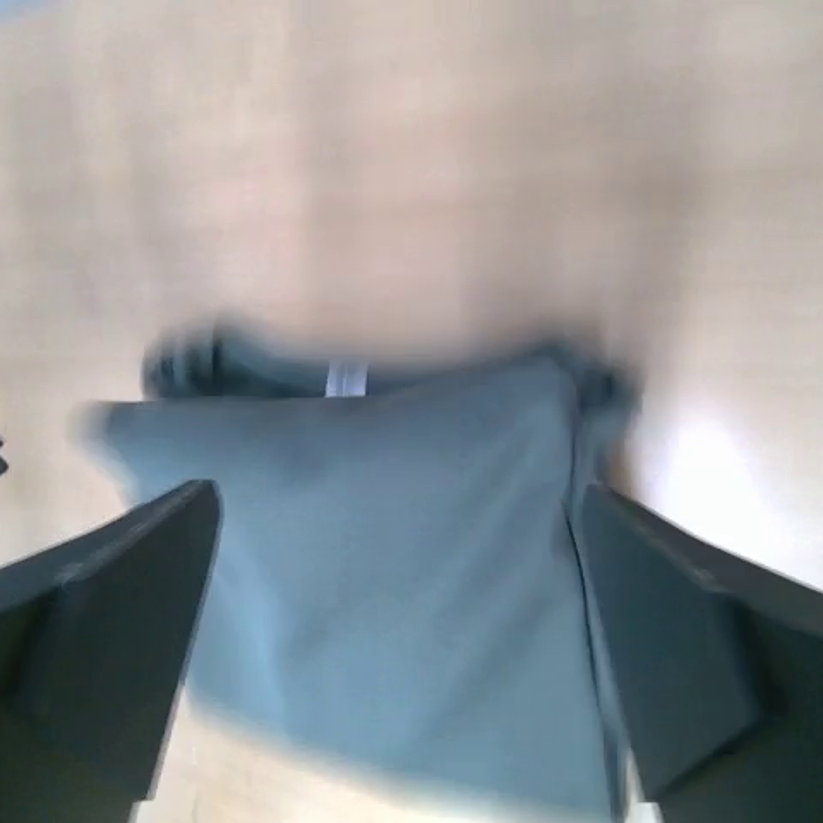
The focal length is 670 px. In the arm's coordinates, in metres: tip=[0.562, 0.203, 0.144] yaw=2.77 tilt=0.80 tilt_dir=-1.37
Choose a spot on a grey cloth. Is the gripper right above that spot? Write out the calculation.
Grey cloth: pixel (395, 624)
Where the gripper would land: (531, 409)
Offset right in the image ≈ -0.053 m
Offset up in the image ≈ -0.098 m
Image right, in the arm's axes = (cos(yaw), sin(yaw)) = (cos(2.77), sin(2.77)) = (-0.932, 0.363)
Image up, in the arm's axes = (-sin(yaw), cos(yaw)) = (-0.363, -0.932)
Move = offset right × image right + offset up × image up = -0.053 × (-0.932, 0.363) + (-0.098) × (-0.363, -0.932) = (0.085, 0.072) m
Target = tip + move = (0.562, 0.203) + (0.085, 0.072) = (0.647, 0.275) m
Distance to move = √(0.085² + 0.072²) = 0.111 m
Lined up (within 0.02 m)? 0.111 ≥ 0.02, so no
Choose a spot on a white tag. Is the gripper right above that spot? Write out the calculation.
White tag: pixel (345, 381)
Where the gripper would land: (531, 409)
Offset right in the image ≈ -0.092 m
Offset up in the image ≈ -0.003 m
Image right, in the arm's axes = (cos(yaw), sin(yaw)) = (cos(2.77), sin(2.77)) = (-0.932, 0.363)
Image up, in the arm's axes = (-sin(yaw), cos(yaw)) = (-0.363, -0.932)
Move = offset right × image right + offset up × image up = -0.092 × (-0.932, 0.363) + (-0.003) × (-0.363, -0.932) = (0.087, -0.031) m
Target = tip + move = (0.562, 0.203) + (0.087, -0.031) = (0.649, 0.172) m
Distance to move = √(0.087² + (-0.031)²) = 0.092 m
Lined up (within 0.02 m)? 0.092 ≥ 0.02, so no
